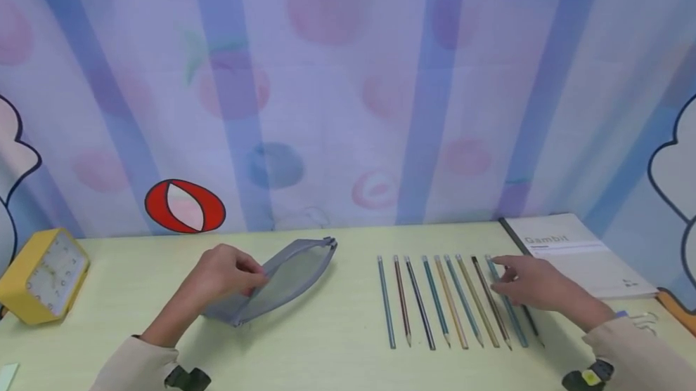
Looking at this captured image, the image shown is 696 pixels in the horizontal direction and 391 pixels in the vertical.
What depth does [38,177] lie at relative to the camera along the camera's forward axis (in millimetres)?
556

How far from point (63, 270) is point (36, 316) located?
89 millimetres

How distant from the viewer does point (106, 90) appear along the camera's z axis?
48.1 centimetres

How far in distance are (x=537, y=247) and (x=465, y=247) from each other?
12.4 centimetres

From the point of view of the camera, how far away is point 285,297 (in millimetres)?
522

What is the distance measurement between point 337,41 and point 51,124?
454 millimetres

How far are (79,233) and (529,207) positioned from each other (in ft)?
2.841

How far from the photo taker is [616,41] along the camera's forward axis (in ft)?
1.826

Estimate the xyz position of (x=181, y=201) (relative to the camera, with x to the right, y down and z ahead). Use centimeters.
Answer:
(-29.8, 1.1, 62.4)

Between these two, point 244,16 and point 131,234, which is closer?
point 244,16

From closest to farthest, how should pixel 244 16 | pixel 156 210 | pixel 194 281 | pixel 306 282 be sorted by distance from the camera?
pixel 194 281 < pixel 244 16 < pixel 306 282 < pixel 156 210

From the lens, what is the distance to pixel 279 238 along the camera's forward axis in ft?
2.251

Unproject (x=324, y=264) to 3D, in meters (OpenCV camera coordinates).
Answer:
(-0.038, 0.122, 0.578)

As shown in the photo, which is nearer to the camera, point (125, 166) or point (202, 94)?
point (202, 94)

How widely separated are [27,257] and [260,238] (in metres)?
0.359

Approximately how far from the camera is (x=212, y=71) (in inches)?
18.96

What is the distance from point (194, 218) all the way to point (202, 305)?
29.4 cm

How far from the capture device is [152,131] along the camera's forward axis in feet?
1.733

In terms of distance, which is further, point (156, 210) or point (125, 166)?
point (156, 210)

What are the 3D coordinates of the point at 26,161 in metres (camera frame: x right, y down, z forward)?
(-0.523, -0.061, 0.538)

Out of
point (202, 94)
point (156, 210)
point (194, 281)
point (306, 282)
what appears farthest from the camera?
point (156, 210)

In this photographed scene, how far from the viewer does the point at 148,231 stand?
2.152ft

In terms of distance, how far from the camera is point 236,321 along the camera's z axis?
457 millimetres
